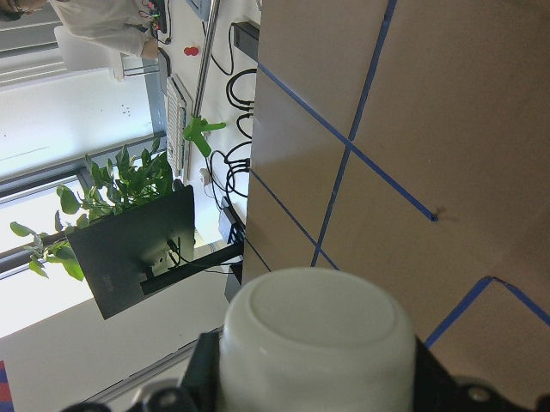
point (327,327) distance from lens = 0.114 m
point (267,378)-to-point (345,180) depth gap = 0.489 m
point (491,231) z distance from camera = 0.417 m
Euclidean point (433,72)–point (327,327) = 0.364 m
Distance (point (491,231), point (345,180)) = 0.226 m
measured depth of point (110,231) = 0.947 m
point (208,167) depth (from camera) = 1.271 m
